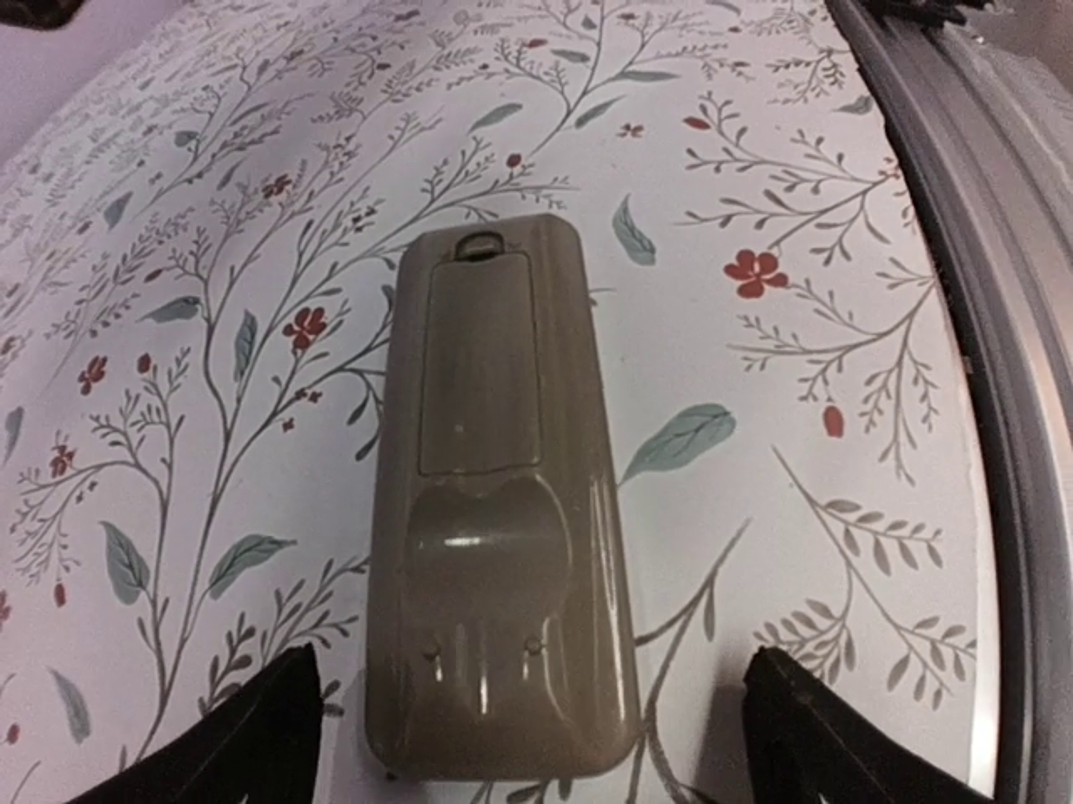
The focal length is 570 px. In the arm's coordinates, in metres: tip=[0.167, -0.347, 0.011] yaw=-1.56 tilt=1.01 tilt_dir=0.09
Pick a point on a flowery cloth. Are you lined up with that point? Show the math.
Flowery cloth: at (210, 218)
Where the gripper would land if lowered straight down: (533, 683)
Offset right in the picture ~ -0.137 m
Offset up in the picture ~ 0.165 m
Picture right, in the arm's axes = (cos(yaw), sin(yaw)) = (cos(-1.56), sin(-1.56)) = (0.011, -1.000)
Picture up, in the arm's axes = (-sin(yaw), cos(yaw)) = (1.000, 0.011)
Move = offset right * picture right + offset up * picture up = -0.137 * (0.011, -1.000) + 0.165 * (1.000, 0.011) = (0.163, 0.139) m
Target = tip + move = (0.167, -0.347) + (0.163, 0.139) = (0.330, -0.208) m
Distance to move = sqrt(0.163**2 + 0.139**2) = 0.214 m
Lined up (within 0.02 m)? 0.214 >= 0.02, so no
